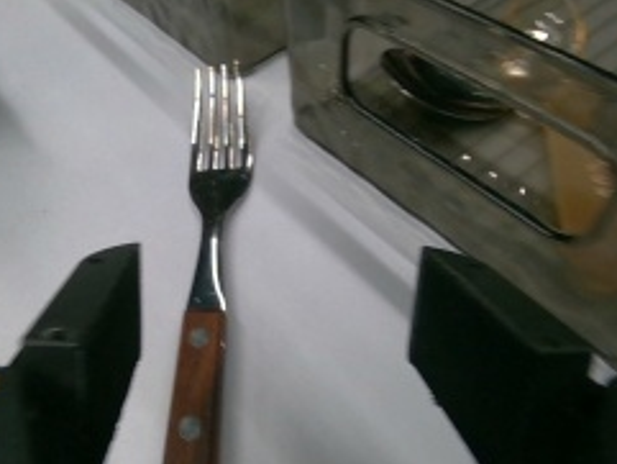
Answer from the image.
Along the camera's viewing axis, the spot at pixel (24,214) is 20.3 cm out.
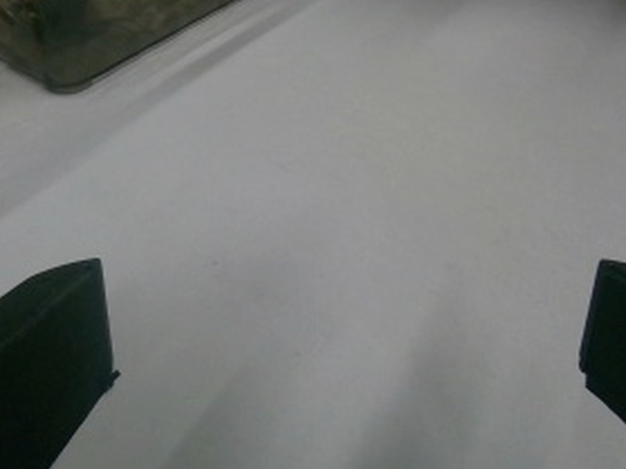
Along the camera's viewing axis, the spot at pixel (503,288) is 16.0 cm out.
